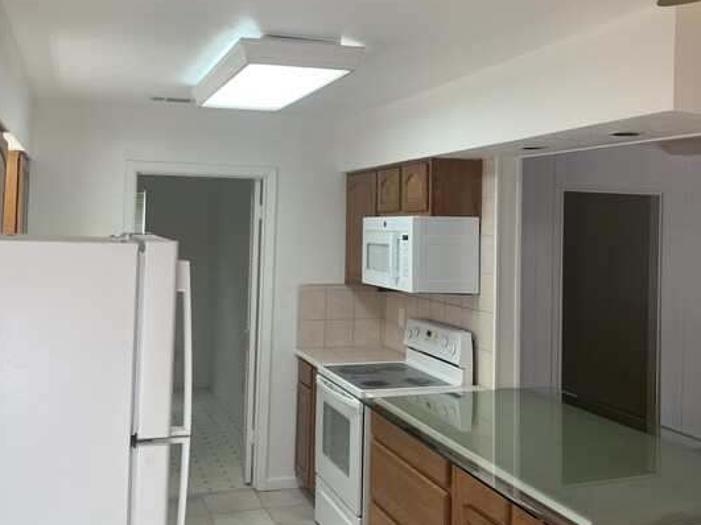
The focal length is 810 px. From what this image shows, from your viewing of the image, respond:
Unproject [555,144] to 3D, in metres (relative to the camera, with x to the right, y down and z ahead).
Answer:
(0.82, -0.47, 3.18)

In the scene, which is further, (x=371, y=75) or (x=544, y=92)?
(x=371, y=75)

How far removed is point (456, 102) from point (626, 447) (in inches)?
64.9

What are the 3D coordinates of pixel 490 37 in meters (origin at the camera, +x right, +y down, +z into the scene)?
(0.49, -0.79, 2.77)

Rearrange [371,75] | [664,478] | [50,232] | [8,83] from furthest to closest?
[50,232] > [371,75] > [8,83] > [664,478]

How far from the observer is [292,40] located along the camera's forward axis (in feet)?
9.48

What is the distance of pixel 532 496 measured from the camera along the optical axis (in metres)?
2.36

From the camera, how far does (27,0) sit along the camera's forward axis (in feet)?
8.41

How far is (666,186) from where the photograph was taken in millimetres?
5574

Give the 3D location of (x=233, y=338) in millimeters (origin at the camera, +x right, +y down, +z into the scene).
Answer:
(-1058, 682, 7432)

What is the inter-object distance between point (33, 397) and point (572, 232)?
5647 mm

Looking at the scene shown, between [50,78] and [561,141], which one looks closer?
[561,141]

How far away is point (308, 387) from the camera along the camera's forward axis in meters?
4.90

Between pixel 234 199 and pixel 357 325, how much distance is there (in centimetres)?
286

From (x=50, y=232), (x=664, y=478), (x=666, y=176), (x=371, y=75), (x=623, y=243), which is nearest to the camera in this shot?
(x=664, y=478)

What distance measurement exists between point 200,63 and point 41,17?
32.5 inches

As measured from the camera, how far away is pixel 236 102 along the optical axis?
3824 mm

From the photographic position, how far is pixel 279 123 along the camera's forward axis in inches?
199

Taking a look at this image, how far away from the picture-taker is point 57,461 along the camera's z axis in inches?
64.9

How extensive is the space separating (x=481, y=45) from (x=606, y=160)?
107 inches

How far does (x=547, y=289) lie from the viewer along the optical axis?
201 inches

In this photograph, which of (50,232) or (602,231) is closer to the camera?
(50,232)

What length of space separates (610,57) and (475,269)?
5.42 feet
